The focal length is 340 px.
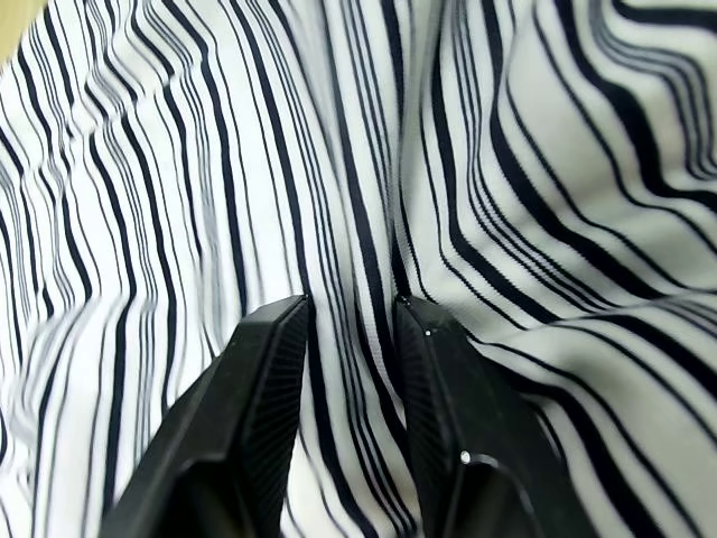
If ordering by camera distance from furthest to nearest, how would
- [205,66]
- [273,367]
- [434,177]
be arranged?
[205,66] → [434,177] → [273,367]

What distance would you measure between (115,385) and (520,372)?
0.448 ft

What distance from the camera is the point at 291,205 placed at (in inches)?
4.33

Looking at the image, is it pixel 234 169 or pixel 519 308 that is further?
pixel 234 169

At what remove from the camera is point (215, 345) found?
0.387 feet

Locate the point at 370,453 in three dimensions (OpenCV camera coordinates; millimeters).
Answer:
(2, 47, 95)

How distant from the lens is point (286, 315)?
0.080 meters

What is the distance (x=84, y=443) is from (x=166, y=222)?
0.083 m

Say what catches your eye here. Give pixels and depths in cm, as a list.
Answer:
- striped cloth [537,145]: 7.6 cm

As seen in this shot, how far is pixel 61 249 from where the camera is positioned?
15.4 cm

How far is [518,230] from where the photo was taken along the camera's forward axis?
8.3cm

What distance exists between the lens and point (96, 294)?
14.2cm

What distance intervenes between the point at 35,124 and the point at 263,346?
19.3 centimetres

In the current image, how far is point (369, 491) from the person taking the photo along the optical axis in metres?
0.094

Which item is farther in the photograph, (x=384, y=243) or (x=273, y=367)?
(x=384, y=243)

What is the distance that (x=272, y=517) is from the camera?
2.65 inches

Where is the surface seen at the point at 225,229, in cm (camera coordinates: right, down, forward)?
(-4.9, -2.0, 12.1)
